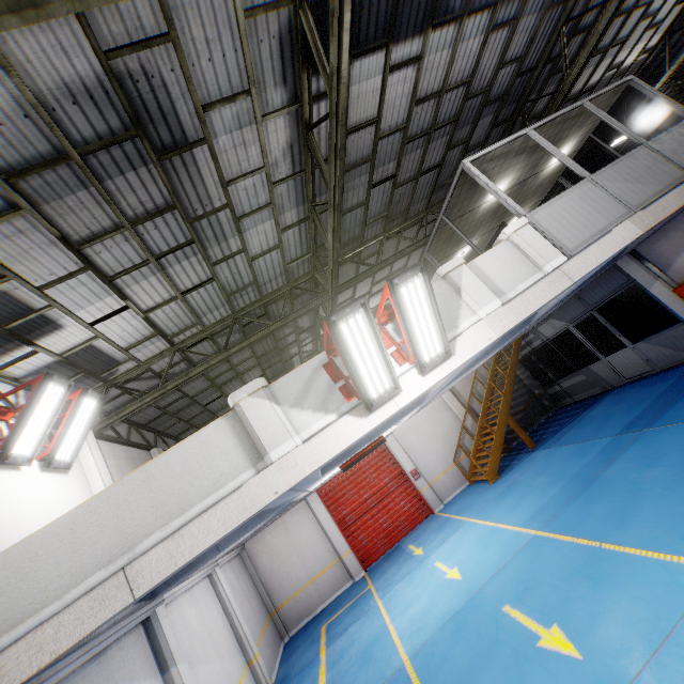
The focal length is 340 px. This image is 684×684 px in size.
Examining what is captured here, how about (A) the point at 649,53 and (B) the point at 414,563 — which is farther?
(A) the point at 649,53

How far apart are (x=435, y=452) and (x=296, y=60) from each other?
15444 millimetres

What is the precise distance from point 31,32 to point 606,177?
969 cm

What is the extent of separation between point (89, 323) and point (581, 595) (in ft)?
34.0

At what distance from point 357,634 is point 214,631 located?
3836mm

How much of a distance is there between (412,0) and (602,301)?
11.5 metres

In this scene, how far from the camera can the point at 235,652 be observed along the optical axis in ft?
30.6

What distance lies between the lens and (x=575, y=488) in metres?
8.52

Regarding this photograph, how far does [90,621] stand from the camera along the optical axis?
3.91 m

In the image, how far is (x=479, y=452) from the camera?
16016mm

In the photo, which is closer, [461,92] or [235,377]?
[461,92]

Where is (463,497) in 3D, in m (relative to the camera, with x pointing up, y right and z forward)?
(-6.58, 5.13, 14.46)

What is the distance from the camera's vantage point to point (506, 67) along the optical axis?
8.85m

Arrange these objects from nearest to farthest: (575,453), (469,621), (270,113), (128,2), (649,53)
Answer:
(128,2), (270,113), (469,621), (575,453), (649,53)

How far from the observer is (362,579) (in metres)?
13.6

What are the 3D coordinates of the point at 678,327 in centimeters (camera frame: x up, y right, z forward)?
(46, 1073, 1091)

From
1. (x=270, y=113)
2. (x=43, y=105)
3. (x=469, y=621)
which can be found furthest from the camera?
(x=469, y=621)

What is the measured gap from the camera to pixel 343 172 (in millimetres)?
8250

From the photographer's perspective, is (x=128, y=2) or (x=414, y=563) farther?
(x=414, y=563)

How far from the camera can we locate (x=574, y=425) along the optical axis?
42.8 feet

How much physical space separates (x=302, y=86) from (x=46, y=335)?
273 inches

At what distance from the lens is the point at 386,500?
15.4m

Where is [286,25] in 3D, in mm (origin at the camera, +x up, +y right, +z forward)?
(4778, -830, 5156)
